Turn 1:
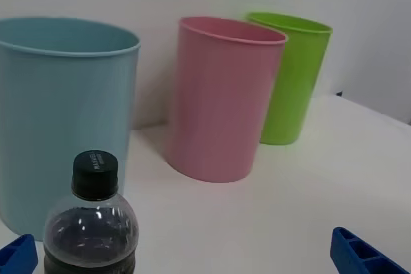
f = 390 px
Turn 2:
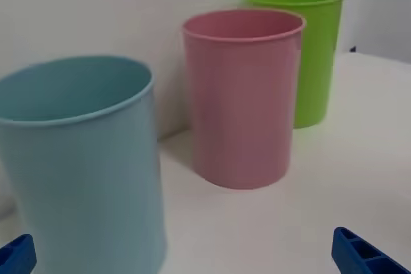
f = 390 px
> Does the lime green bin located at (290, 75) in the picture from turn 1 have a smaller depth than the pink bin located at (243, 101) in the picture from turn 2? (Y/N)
N.
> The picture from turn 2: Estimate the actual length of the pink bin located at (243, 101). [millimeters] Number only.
268
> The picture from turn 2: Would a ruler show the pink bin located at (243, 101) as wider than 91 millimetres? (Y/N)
Y.
